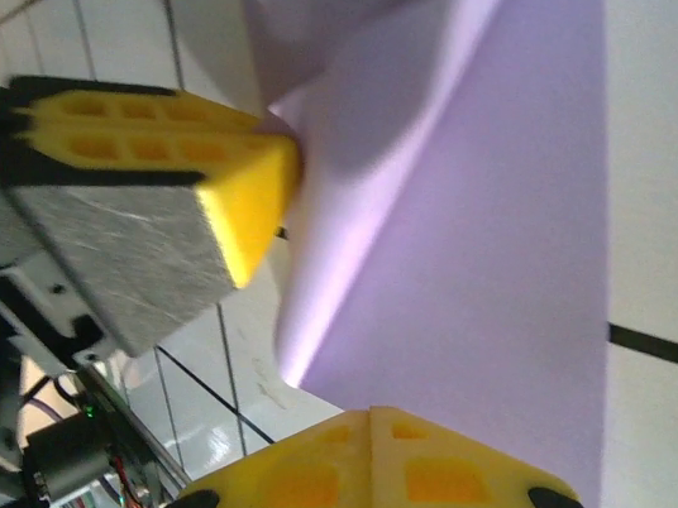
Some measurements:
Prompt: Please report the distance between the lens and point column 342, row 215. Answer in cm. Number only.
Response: 12.8

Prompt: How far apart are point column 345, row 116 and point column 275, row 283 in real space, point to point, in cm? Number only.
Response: 7.4

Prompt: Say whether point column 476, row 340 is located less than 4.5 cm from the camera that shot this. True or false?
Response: False

